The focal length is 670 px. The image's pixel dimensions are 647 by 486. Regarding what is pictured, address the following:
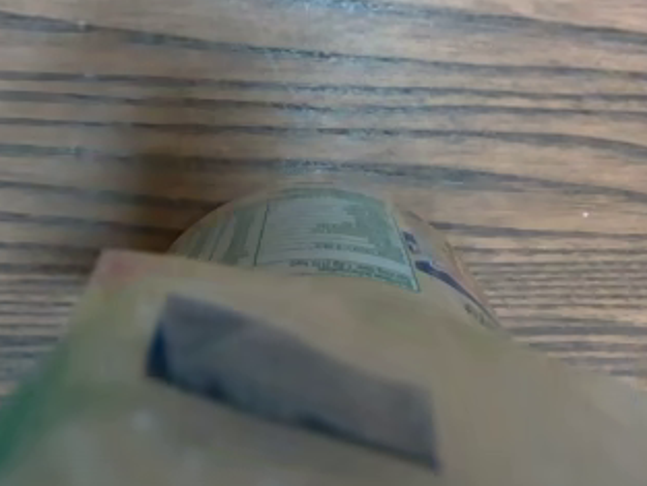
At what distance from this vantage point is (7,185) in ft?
0.412

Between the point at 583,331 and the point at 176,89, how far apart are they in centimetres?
10.2

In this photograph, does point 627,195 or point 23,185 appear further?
point 627,195

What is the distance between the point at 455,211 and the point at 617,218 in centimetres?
3.7

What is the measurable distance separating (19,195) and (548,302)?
0.366 ft

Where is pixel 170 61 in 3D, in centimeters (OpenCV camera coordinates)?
(-2.9, -3.4, 12.6)

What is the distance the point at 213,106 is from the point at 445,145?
4.7 cm

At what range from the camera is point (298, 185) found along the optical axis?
134 mm

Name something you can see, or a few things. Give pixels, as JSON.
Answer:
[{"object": "pale package", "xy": [323, 472]}]

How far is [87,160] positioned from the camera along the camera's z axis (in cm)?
12.7

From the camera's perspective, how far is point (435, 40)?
0.134 m

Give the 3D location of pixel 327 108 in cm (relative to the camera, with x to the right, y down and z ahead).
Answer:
(0.1, -2.6, 13.3)

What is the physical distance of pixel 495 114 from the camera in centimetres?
13.9

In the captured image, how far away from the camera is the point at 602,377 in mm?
152

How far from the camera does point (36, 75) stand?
0.123m

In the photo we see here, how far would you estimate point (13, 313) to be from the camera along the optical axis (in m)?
0.130
